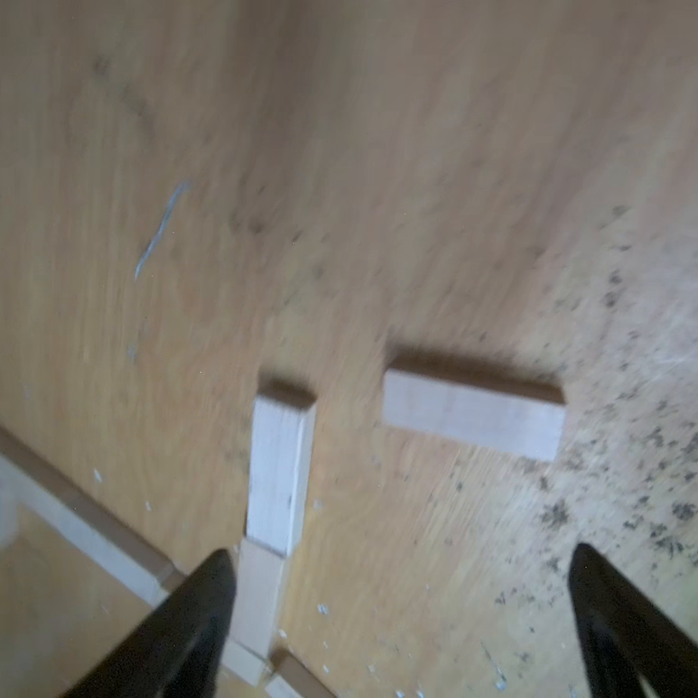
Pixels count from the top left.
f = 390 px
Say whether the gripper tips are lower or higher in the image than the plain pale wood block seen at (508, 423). lower
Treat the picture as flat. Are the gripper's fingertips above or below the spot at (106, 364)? below
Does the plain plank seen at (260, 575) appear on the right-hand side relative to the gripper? nope
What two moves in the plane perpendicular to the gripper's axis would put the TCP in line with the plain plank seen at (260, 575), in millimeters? left 79 millimeters, then down 131 millimeters
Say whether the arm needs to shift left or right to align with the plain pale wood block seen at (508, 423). right
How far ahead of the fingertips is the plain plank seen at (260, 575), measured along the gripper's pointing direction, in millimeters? around 89 millimeters
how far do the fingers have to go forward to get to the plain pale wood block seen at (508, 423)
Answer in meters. around 0.063 meters
